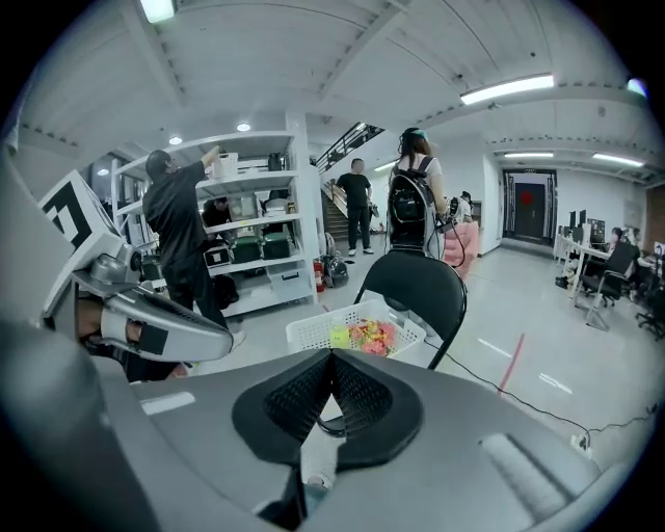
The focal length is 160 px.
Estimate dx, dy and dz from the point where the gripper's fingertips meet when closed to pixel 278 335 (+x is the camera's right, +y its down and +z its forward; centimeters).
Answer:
(-48.5, 53.6, 123.4)

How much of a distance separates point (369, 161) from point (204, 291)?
5537 mm

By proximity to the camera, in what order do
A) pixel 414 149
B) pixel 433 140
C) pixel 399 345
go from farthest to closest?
pixel 433 140, pixel 414 149, pixel 399 345

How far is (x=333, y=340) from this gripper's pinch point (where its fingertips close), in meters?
0.416

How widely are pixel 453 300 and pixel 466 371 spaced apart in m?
0.876

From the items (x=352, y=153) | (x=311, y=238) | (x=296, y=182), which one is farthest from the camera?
(x=352, y=153)

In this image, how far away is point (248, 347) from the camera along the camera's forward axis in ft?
3.911

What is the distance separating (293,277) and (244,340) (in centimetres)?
76.7

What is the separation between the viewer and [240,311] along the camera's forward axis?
1514 millimetres

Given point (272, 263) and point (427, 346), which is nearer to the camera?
point (427, 346)

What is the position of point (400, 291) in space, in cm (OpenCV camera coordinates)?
(24.4, 7.5, 53.9)

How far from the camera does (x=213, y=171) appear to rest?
3.367 ft

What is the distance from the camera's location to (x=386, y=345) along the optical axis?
0.423 meters

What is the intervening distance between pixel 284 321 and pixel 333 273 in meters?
0.890

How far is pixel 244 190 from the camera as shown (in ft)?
5.162

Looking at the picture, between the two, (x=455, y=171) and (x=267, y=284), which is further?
(x=455, y=171)

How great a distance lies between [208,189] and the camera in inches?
46.69

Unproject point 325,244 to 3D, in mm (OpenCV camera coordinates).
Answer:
(-118, -434, 2598)

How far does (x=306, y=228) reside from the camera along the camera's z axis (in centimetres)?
190.8

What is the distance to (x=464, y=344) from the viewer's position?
37.10 inches

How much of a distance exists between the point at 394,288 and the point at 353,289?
151.9cm

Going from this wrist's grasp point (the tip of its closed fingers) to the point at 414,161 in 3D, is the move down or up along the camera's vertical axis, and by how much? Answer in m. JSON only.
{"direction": "up", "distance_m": 0.776}

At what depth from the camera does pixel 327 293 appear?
6.687ft

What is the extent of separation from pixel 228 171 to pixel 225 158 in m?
0.123

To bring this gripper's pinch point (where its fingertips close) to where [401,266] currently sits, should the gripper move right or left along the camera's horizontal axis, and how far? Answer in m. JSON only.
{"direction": "right", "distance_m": 0.262}

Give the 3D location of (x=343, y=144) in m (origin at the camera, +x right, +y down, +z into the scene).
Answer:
(0.373, -4.431, 4.668)
